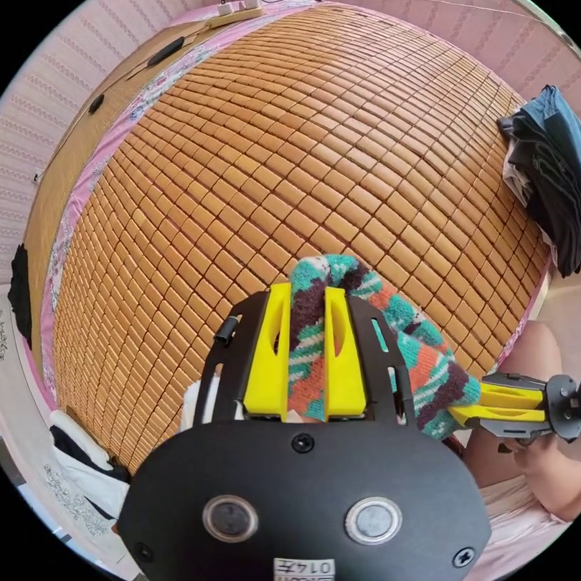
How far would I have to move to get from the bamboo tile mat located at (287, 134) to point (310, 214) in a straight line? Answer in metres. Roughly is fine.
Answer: 0.13 meters.
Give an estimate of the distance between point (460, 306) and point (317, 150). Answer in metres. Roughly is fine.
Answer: 0.27 meters.
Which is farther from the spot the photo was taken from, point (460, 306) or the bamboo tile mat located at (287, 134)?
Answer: The bamboo tile mat located at (287, 134).
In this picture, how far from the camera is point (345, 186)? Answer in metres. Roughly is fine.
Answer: 0.22 meters.
